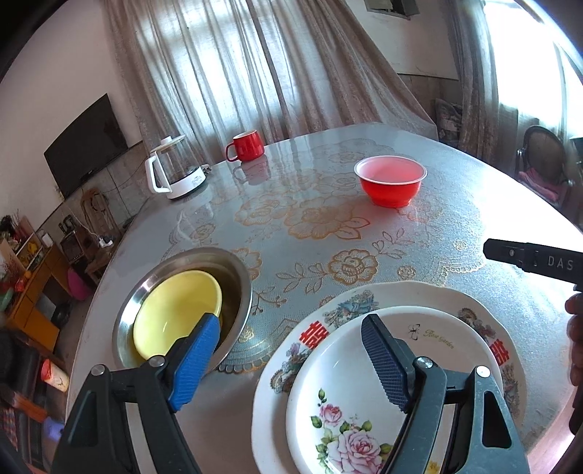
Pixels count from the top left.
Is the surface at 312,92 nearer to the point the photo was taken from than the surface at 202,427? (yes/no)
No.
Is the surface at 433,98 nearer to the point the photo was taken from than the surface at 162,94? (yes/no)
No.
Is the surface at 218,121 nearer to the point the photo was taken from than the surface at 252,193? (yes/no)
No.
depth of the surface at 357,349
145 millimeters.
